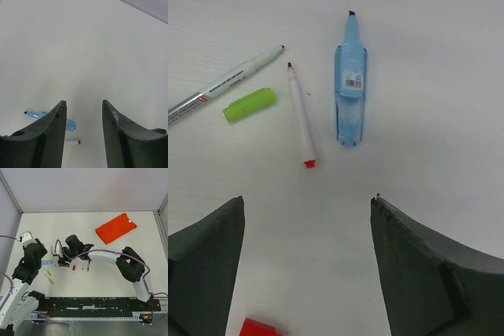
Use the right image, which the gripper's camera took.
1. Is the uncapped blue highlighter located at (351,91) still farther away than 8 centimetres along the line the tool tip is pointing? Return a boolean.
True
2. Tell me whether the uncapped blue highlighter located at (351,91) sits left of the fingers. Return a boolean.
False
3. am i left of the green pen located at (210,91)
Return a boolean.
False
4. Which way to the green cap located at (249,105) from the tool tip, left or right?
Pretty sure it's left.
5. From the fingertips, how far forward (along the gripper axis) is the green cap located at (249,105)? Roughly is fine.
The green cap located at (249,105) is 10 centimetres ahead.
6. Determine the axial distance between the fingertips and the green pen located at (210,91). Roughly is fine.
11 centimetres along the approach axis.
